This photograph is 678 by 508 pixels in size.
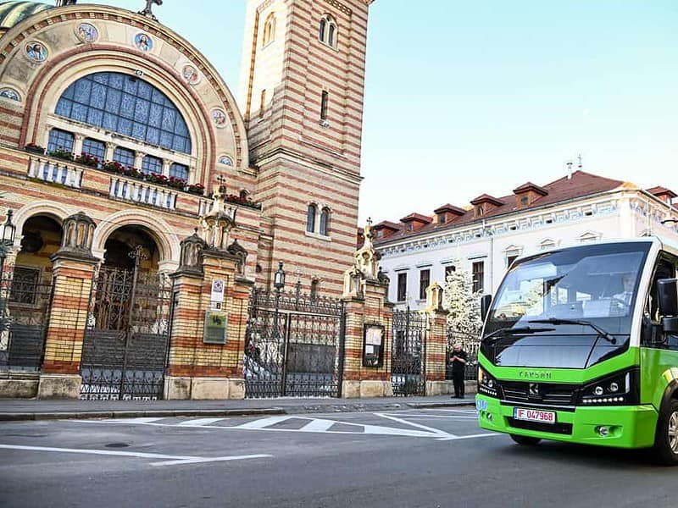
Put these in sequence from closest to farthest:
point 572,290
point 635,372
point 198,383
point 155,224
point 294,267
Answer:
1. point 635,372
2. point 572,290
3. point 198,383
4. point 155,224
5. point 294,267

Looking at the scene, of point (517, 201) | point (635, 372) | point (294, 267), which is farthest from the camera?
point (517, 201)

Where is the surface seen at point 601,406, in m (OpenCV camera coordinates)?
(2.81, 1.64, 6.25)

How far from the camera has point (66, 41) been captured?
23.9 metres

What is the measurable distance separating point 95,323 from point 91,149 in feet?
36.7

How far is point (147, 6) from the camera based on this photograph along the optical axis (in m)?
27.1

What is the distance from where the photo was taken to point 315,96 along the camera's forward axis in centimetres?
2952

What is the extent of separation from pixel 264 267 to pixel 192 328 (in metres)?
13.4

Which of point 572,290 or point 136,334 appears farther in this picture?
point 136,334

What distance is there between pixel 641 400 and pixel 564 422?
84cm

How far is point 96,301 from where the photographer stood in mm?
14086

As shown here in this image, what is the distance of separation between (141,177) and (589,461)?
1975 cm

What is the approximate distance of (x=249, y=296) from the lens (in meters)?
14.5

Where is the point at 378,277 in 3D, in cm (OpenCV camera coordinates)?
(116, 69, 1714)

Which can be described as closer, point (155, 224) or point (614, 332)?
point (614, 332)

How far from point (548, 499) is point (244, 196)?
2384 centimetres

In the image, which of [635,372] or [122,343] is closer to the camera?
[635,372]

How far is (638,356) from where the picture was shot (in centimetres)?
639

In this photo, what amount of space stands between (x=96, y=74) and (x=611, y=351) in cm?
2445

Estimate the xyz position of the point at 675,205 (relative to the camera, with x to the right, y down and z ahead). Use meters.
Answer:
(21.12, -3.06, 36.53)

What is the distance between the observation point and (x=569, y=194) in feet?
112

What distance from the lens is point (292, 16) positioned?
2889cm

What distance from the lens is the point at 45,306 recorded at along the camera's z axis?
12828mm
